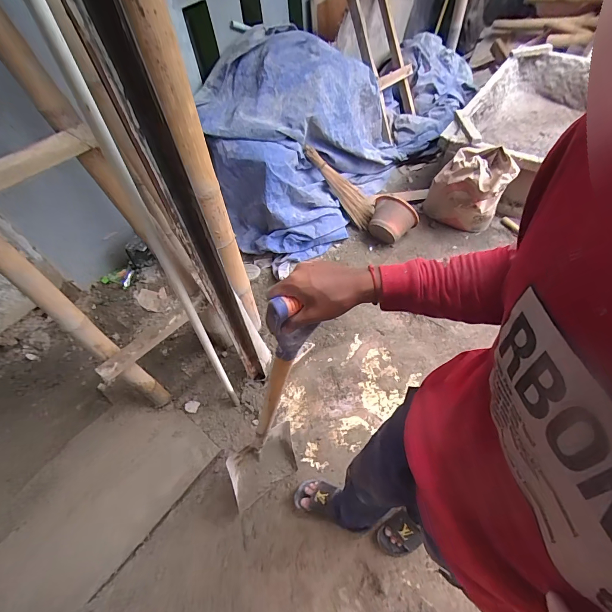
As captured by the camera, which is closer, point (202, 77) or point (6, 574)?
point (6, 574)

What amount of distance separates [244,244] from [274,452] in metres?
0.987

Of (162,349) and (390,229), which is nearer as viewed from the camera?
(162,349)

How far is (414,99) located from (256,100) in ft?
3.241

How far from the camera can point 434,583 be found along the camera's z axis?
1011 mm

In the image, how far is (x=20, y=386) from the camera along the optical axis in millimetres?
1415

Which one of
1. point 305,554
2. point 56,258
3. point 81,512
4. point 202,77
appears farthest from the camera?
point 202,77

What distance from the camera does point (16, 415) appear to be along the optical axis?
4.433 feet

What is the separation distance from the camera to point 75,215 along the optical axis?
1.396 m

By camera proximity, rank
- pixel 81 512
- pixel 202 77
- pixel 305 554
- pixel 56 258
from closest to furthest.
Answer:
1. pixel 305 554
2. pixel 81 512
3. pixel 56 258
4. pixel 202 77

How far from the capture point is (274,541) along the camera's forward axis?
1.094m

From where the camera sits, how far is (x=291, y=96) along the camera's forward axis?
143.2cm

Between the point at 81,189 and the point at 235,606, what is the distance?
1.514 m

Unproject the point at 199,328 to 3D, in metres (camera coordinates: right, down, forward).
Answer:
(-0.317, 0.069, 1.023)

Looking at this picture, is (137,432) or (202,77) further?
(202,77)

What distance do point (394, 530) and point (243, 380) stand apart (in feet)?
2.419

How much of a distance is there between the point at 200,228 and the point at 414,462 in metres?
0.606

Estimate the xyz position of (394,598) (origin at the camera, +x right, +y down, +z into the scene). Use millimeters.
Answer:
(270, 888, 1018)

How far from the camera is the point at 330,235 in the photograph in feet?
5.404

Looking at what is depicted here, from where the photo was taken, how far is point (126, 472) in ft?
4.144

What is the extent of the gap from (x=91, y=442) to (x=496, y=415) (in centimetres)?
145.1

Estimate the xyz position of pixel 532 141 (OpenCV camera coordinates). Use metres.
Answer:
(1.290, -0.932, 1.916)

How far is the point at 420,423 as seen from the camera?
0.462 metres
